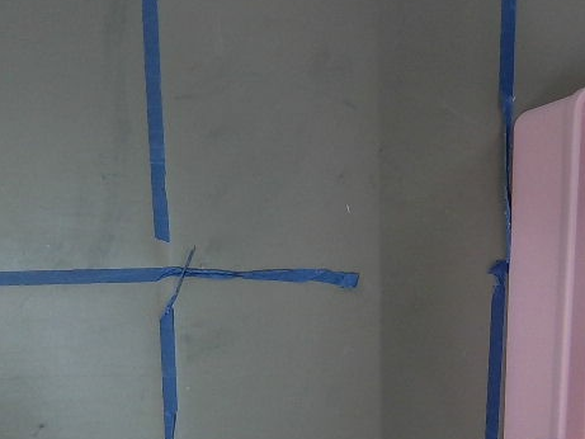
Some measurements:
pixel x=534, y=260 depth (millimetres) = 364
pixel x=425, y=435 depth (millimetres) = 427
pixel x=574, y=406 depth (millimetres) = 426
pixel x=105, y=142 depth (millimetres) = 394
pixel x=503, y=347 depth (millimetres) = 421
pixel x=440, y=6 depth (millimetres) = 391
